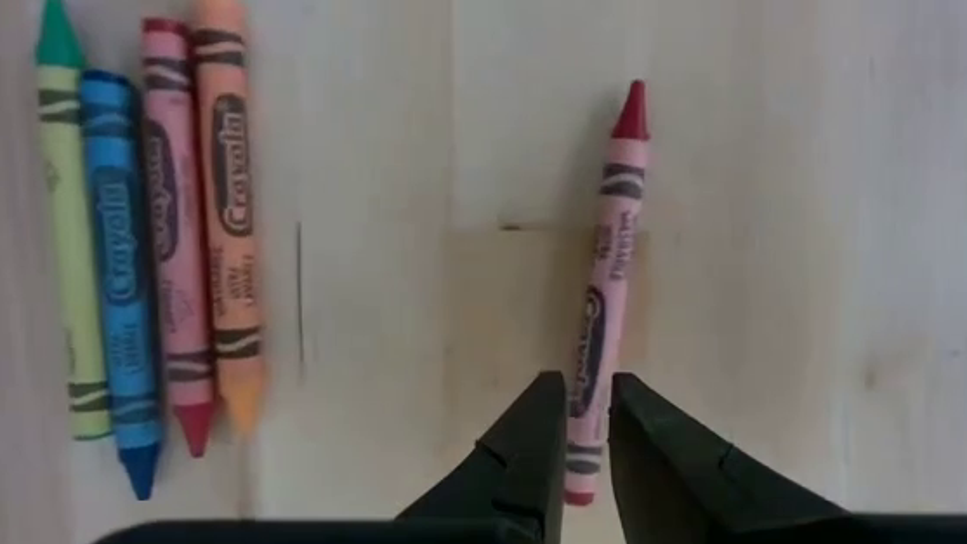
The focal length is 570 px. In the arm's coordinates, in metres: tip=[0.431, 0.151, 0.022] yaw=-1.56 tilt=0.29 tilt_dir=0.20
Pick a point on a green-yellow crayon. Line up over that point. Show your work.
Green-yellow crayon: at (58, 46)
Going straight down, the gripper lands at: (591, 390)
Gap right in the picture: about -0.108 m
Gap up in the picture: about 0.071 m
Picture right, in the arm's axes = (cos(yaw), sin(yaw)) = (cos(-1.56), sin(-1.56)) = (0.011, -1.000)
Picture up, in the arm's axes = (-sin(yaw), cos(yaw)) = (1.000, 0.011)
Move = gap right * picture right + gap up * picture up = -0.108 * (0.011, -1.000) + 0.071 * (1.000, 0.011) = (0.070, 0.109) m
New position = tip + move = (0.431, 0.151) + (0.070, 0.109) = (0.501, 0.260) m
Distance to move = sqrt(0.070^2 + 0.109^2) = 0.130 m
Lined up to begin with (within 0.02 m)? 0.130 >= 0.02, so no
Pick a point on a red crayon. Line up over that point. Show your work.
Red crayon: at (625, 164)
Going straight down, the gripper lands at: (591, 390)
Gap right in the picture: about 0.007 m
Gap up in the picture: about 0.048 m
Picture right, in the arm's axes = (cos(yaw), sin(yaw)) = (cos(-1.56), sin(-1.56)) = (0.011, -1.000)
Picture up, in the arm's axes = (-sin(yaw), cos(yaw)) = (1.000, 0.011)
Move = gap right * picture right + gap up * picture up = 0.007 * (0.011, -1.000) + 0.048 * (1.000, 0.011) = (0.048, -0.006) m
New position = tip + move = (0.431, 0.151) + (0.048, -0.006) = (0.479, 0.145) m
Distance to move = sqrt(0.048^2 + (-0.006)^2) = 0.048 m
Lined up to begin with (within 0.02 m)? 0.048 >= 0.02, so no
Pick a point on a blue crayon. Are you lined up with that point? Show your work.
Blue crayon: at (108, 94)
Going straight down, the gripper lands at: (591, 390)
Gap right in the picture: about -0.100 m
Gap up in the picture: about 0.061 m
Picture right, in the arm's axes = (cos(yaw), sin(yaw)) = (cos(-1.56), sin(-1.56)) = (0.011, -1.000)
Picture up, in the arm's axes = (-sin(yaw), cos(yaw)) = (1.000, 0.011)
Move = gap right * picture right + gap up * picture up = -0.100 * (0.011, -1.000) + 0.061 * (1.000, 0.011) = (0.060, 0.101) m
New position = tip + move = (0.431, 0.151) + (0.060, 0.101) = (0.491, 0.252) m
Distance to move = sqrt(0.060^2 + 0.101^2) = 0.117 m
Lined up (within 0.02 m)? 0.117 >= 0.02, so no
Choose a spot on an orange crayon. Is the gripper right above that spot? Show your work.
Orange crayon: at (236, 232)
Going straight down, the gripper lands at: (591, 390)
Gap right in the picture: about -0.076 m
Gap up in the picture: about 0.034 m
Picture right, in the arm's axes = (cos(yaw), sin(yaw)) = (cos(-1.56), sin(-1.56)) = (0.011, -1.000)
Picture up, in the arm's axes = (-sin(yaw), cos(yaw)) = (1.000, 0.011)
Move = gap right * picture right + gap up * picture up = -0.076 * (0.011, -1.000) + 0.034 * (1.000, 0.011) = (0.033, 0.076) m
New position = tip + move = (0.431, 0.151) + (0.033, 0.076) = (0.464, 0.227) m
Distance to move = sqrt(0.033^2 + 0.076^2) = 0.083 m
Lined up (within 0.02 m)? 0.083 >= 0.02, so no
